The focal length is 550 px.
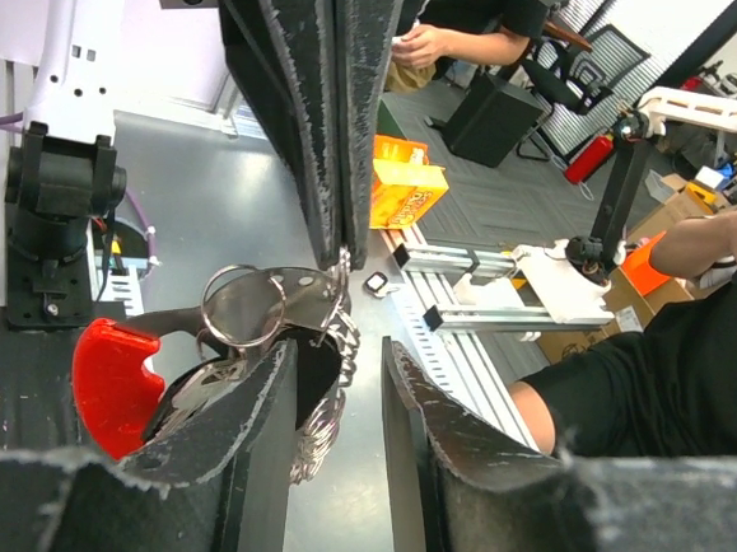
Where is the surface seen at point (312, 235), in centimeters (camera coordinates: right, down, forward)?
(-1.5, -1.1, 14.6)

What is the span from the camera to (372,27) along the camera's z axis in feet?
0.391

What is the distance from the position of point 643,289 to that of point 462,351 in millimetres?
1609

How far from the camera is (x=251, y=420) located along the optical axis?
8.7 centimetres

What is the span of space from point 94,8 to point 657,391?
944mm

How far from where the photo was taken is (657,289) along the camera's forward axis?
2063mm

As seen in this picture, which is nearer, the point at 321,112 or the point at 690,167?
the point at 321,112

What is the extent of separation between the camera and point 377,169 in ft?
2.436

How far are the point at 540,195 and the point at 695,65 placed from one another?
1.328m

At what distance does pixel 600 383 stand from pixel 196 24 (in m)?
0.843

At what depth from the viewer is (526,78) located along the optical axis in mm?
3703

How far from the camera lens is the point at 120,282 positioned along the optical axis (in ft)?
1.782

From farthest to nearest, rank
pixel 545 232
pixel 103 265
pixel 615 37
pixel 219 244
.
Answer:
pixel 615 37, pixel 545 232, pixel 219 244, pixel 103 265

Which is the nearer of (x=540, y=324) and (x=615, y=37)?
(x=540, y=324)

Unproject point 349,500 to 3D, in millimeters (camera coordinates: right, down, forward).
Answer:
(-19, 214, 521)

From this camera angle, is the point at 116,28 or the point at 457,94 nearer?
the point at 116,28

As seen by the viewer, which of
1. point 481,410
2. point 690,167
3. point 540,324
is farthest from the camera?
point 690,167

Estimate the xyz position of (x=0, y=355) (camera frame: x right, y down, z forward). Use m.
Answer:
(-0.306, 0.066, 0.440)

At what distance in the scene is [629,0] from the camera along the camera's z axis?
3849mm

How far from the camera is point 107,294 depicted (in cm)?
52.7

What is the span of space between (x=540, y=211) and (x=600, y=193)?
991mm

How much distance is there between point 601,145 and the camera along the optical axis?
3.918 meters

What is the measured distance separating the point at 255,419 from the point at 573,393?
0.926m
